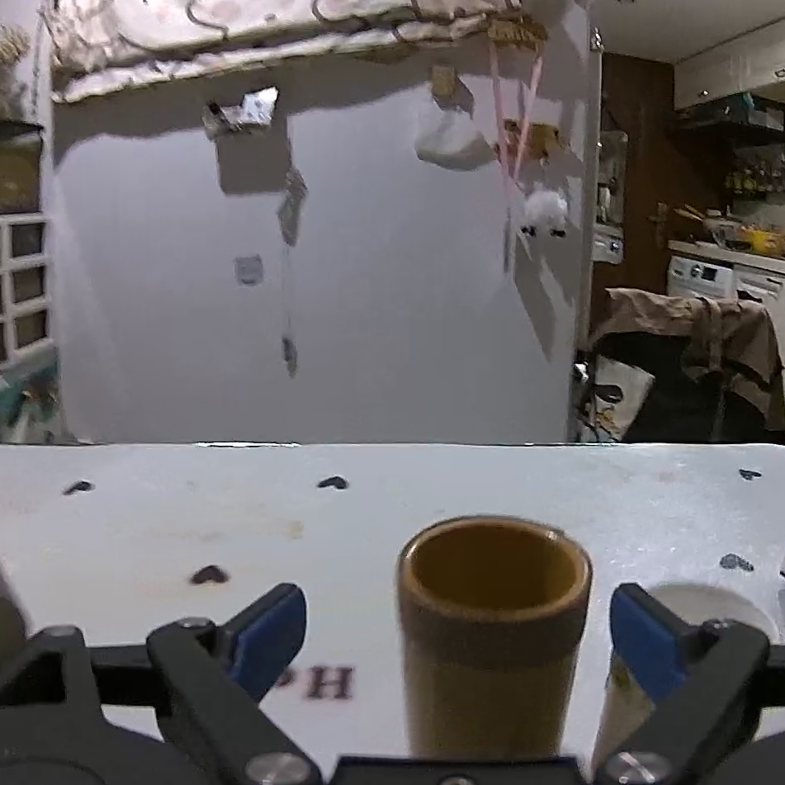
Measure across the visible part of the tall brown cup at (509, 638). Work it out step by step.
True span ~ 6.0 cm
Opposite edges: (404, 638), (579, 638)
Span in pixels = 579 - 404 = 175 px
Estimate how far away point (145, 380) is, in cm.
115.6
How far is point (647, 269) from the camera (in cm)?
318.0
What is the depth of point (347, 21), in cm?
91.2
